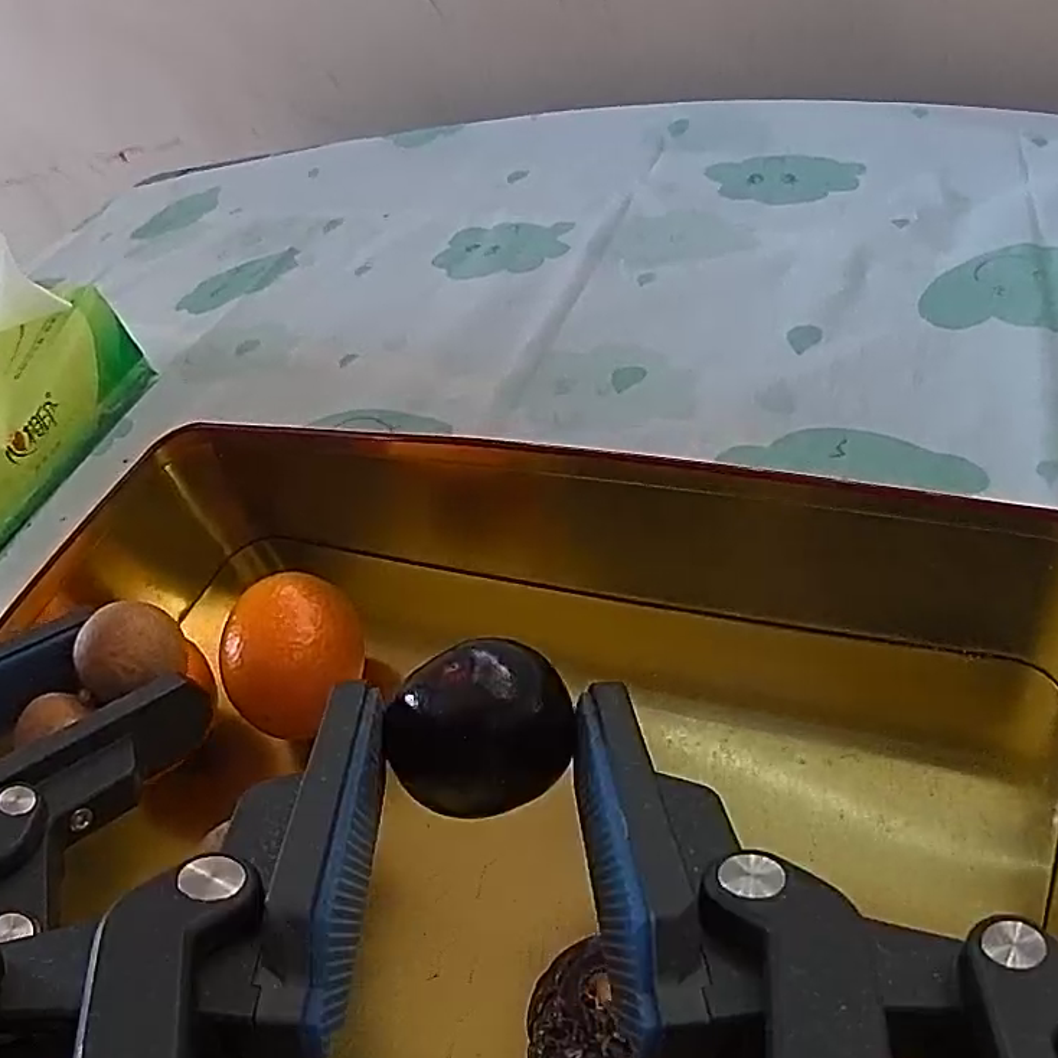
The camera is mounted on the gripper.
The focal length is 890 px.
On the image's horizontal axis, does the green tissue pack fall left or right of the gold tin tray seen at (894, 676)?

left

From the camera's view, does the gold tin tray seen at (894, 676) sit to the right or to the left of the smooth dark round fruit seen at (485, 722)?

right

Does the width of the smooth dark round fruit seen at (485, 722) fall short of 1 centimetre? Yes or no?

No.

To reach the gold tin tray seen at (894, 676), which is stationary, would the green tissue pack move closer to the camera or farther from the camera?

closer

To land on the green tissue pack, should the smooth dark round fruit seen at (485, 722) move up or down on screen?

up

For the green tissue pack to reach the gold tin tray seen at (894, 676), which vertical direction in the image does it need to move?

down

